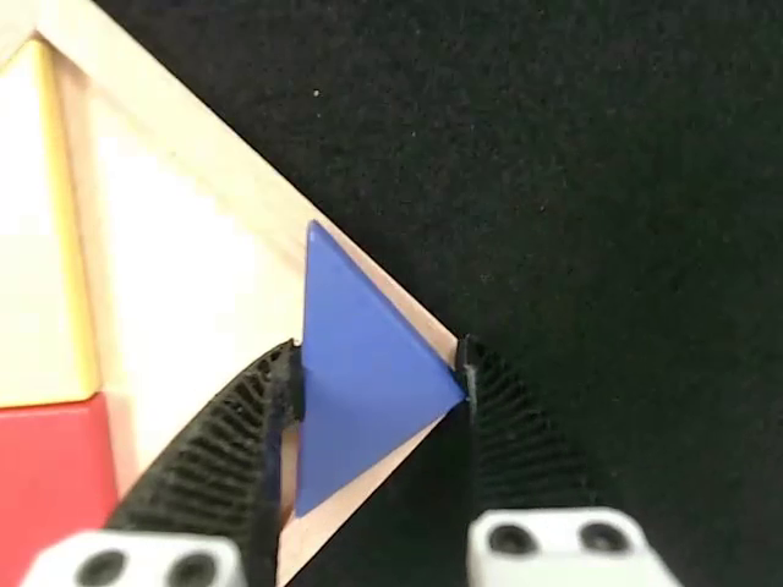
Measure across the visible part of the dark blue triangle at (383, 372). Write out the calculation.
Real size ≈ 3.2 cm
Endpoints: (303, 369), (452, 375)
Size in the image = √((452 − 303)² + (375 − 369)²) = 149 px
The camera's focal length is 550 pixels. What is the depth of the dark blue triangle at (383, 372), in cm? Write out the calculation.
Distance = focal length × real size ÷ size in the image = 550 × 3.2 ÷ 149 = 11.8 cm
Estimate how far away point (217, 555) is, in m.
0.073
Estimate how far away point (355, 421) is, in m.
0.120
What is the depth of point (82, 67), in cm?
10.4
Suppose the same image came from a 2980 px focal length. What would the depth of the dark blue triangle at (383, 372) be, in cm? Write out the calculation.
Distance = focal length × real size ÷ size in the image = 2980 × 3.2 ÷ 149 = 64.0 cm
